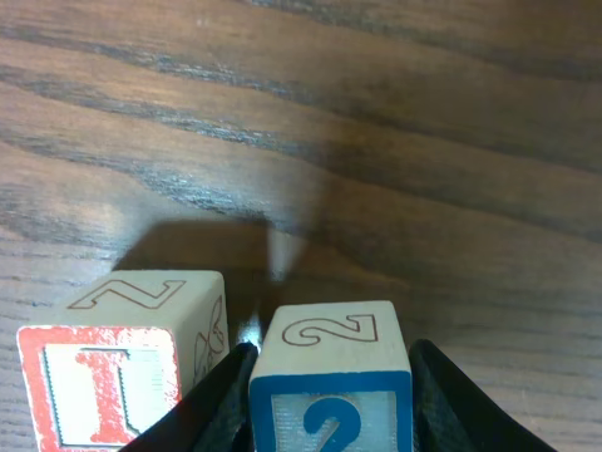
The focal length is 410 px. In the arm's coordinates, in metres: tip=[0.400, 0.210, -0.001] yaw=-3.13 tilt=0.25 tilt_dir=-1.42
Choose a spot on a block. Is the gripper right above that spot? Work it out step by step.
Block: at (330, 384)
Spot straight below the gripper: (327, 373)
Offset right in the picture: about 0.001 m
Offset up in the picture: about 0.009 m (measured in the arm's xy plane; from this camera angle, the point appears below the landing spot)
Picture right, in the arm's axes = (cos(yaw), sin(yaw)) = (cos(-3.13), sin(-3.13)) = (-1.000, -0.012)
Picture up, in the arm's axes = (-sin(yaw), cos(yaw)) = (0.012, -1.000)
Move = offset right * picture right + offset up * picture up = 0.001 * (-1.000, -0.012) + 0.009 * (0.012, -1.000) = (-0.001, -0.009) m
Goal = tip + move = (0.400, 0.210) + (-0.001, -0.009) = (0.399, 0.201) m
Distance to move = sqrt((-0.001)^2 + (-0.009)^2) = 0.009 m
Lined up (within 0.02 m)? 0.009 < 0.02, so yes
